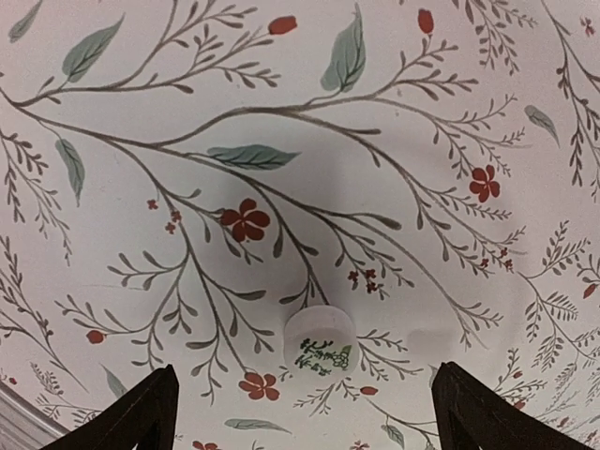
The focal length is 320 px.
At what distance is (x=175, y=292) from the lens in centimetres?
11.2

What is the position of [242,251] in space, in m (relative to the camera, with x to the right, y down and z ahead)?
(-0.020, 0.010, 0.109)

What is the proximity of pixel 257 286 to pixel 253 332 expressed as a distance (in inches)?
0.79

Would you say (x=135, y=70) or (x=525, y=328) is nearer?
(x=135, y=70)

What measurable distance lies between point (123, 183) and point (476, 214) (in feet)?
0.427

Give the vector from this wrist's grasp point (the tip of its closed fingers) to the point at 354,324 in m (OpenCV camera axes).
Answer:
(0.019, -0.013, 0.024)

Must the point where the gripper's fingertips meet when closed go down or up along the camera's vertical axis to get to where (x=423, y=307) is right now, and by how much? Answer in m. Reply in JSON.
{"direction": "up", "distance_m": 0.019}

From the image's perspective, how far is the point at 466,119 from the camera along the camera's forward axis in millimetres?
99

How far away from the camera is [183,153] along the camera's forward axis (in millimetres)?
100

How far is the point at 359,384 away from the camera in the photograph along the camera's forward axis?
12.6 centimetres

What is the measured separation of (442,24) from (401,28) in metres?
0.016

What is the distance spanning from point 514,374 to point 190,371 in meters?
0.162

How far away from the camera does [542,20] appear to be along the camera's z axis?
0.288 feet

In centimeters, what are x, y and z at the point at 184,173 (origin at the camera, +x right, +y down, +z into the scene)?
(-3.9, -1.6, 10.1)

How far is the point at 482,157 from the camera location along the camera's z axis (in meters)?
0.102

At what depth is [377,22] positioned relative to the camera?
9.0cm

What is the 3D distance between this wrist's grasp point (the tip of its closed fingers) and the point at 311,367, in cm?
1.4

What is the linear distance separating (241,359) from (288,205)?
0.217 feet

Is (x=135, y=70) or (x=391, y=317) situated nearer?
(x=135, y=70)

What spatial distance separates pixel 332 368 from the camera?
107mm

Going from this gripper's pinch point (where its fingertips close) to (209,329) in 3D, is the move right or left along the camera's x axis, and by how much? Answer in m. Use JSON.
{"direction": "left", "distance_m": 0.037}

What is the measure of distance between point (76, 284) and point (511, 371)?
213 millimetres

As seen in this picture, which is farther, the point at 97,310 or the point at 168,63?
the point at 97,310

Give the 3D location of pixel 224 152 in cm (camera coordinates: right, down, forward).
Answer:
(-2.5, -2.3, 10.0)

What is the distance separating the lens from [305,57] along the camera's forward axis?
0.093 m
